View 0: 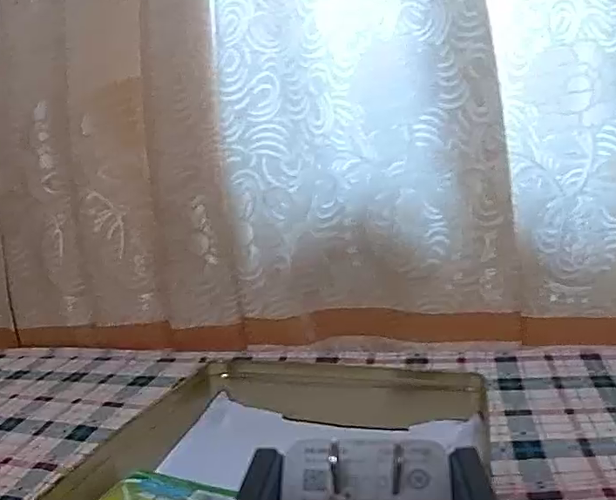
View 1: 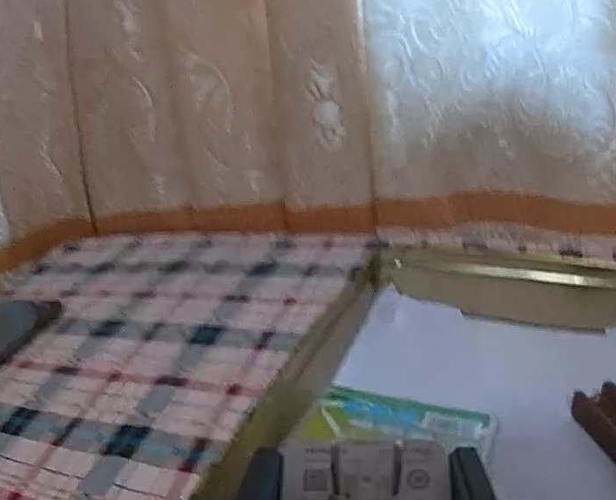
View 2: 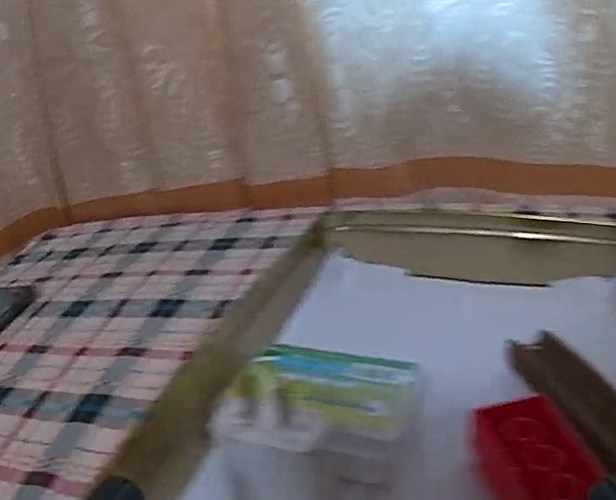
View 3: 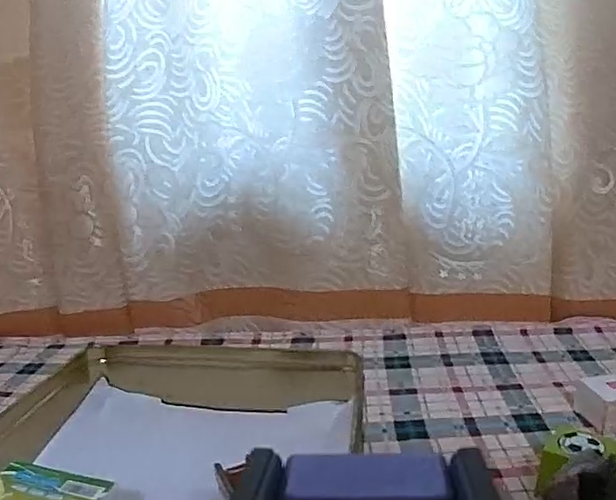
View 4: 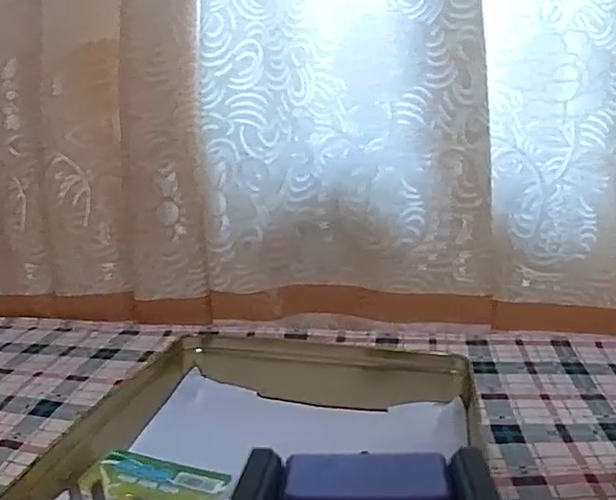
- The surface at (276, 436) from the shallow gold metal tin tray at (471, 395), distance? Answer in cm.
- 12.3cm.
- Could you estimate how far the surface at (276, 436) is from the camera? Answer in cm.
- 31.7cm.
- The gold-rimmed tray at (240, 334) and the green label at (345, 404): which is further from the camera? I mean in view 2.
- The gold-rimmed tray.
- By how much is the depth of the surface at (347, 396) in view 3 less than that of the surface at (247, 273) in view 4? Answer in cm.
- 18.8cm.
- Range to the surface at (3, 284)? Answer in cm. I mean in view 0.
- 60.1cm.
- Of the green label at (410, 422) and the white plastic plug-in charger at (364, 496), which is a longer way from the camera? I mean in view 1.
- The green label.
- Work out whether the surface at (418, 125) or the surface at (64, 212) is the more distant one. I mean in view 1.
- The surface at (64, 212).
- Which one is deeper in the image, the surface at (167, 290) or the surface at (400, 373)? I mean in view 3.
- The surface at (167, 290).
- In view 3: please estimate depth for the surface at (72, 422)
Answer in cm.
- 32.0cm.
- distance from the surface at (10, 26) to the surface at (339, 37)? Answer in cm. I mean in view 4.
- 35.2cm.
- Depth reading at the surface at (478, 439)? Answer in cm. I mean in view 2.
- 18.1cm.
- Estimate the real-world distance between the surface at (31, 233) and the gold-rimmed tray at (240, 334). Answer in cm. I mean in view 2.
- 47.1cm.
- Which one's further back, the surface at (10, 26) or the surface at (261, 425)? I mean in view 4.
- The surface at (10, 26).
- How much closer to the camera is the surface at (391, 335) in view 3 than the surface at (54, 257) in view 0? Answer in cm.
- 8.5cm.
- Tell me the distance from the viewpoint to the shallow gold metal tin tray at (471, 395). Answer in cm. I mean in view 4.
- 29.4cm.
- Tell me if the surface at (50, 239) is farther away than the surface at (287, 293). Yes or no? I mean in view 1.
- Yes.
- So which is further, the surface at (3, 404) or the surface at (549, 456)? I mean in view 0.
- The surface at (3, 404).
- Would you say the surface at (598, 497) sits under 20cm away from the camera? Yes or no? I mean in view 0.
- No.
